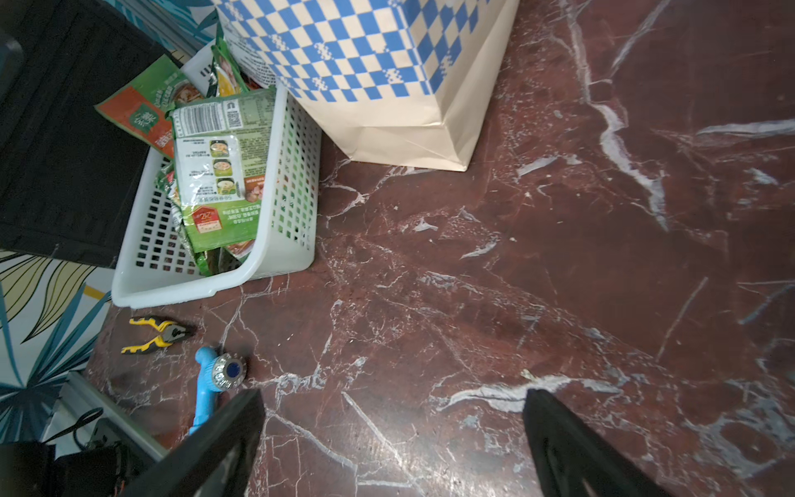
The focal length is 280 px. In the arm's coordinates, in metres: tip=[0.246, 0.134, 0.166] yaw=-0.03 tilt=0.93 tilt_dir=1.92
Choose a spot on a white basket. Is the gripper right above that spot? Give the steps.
White basket: pixel (293, 194)
Spot straight below the gripper: (478, 380)
Gap right in the picture ≈ -0.165 m
Gap up in the picture ≈ 0.167 m
Picture right, in the arm's axes = (cos(yaw), sin(yaw)) = (cos(-0.03), sin(-0.03)) = (1.000, -0.030)
Picture up, in the arm's axes = (-sin(yaw), cos(yaw)) = (0.030, 1.000)
Move = gap right × picture right + gap up × picture up = -0.165 × (1.000, -0.030) + 0.167 × (0.030, 1.000) = (-0.160, 0.172) m
Goal = tip + move = (0.246, 0.134) + (-0.160, 0.172) = (0.086, 0.306) m
Distance to move = √((-0.160)² + 0.172²) = 0.235 m
Lined up (within 0.02 m)? 0.235 ≥ 0.02, so no
